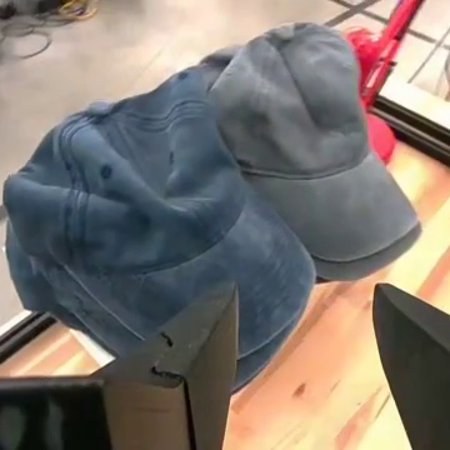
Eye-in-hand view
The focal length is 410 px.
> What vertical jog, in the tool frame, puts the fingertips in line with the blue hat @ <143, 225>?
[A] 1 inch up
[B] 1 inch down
[B]
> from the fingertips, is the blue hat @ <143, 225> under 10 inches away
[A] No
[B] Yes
[B]
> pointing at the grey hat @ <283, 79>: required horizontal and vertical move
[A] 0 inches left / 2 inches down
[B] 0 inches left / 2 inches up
[B]
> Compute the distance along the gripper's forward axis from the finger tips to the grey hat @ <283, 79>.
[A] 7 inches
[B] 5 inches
[A]
